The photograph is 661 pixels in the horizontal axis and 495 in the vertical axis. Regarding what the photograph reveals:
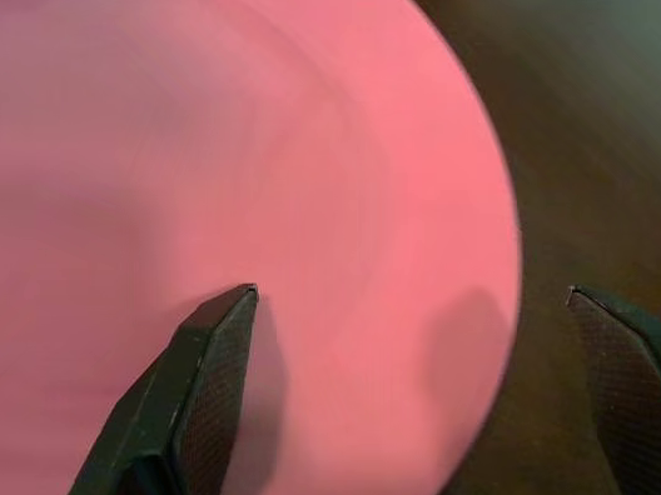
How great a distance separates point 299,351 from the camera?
0.324ft

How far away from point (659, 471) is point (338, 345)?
0.06m

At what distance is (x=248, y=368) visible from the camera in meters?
0.09

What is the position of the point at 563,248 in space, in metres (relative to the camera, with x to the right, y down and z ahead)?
(0.080, 0.000, 0.170)

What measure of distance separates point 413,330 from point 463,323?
0.01 m

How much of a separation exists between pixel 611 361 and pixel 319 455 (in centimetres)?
5.2

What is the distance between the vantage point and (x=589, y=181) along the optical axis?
0.639 ft

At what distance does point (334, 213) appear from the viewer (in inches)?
4.75

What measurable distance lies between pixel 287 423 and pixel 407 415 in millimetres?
22

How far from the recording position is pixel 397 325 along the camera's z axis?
0.350 feet

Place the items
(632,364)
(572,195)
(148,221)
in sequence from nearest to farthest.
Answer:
(632,364) → (148,221) → (572,195)

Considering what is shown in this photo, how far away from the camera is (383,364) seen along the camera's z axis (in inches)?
3.98

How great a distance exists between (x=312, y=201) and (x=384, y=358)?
0.130 ft

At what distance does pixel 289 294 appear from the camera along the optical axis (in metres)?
0.11

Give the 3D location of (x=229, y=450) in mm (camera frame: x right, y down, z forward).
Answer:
(-15, 31, 78)

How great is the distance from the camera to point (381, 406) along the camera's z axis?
0.312 feet

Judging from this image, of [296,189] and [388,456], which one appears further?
[296,189]

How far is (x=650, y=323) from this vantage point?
0.08 meters

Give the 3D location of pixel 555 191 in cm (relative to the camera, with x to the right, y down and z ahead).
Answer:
(8.4, -2.1, 18.3)

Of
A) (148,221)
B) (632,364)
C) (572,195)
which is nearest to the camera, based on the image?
(632,364)

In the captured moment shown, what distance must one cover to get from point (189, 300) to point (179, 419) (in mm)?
34

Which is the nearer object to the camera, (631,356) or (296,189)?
(631,356)
